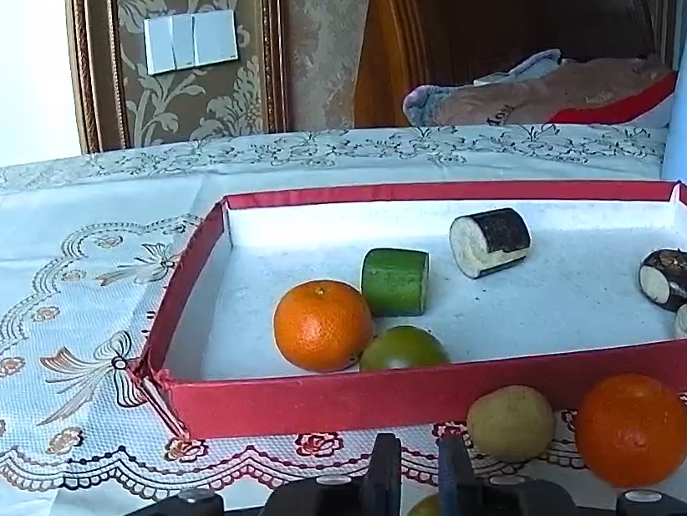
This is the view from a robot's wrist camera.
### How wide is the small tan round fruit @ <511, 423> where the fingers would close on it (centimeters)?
I'd say 3.2 centimeters.

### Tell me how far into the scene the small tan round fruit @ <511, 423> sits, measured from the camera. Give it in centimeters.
Roughly 21.6 centimeters from the viewpoint.

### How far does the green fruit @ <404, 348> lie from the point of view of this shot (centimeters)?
24.0 centimeters or so.

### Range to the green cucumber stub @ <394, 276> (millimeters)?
Estimated at 302 millimeters.

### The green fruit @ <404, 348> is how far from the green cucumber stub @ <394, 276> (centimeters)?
~6.9 centimeters

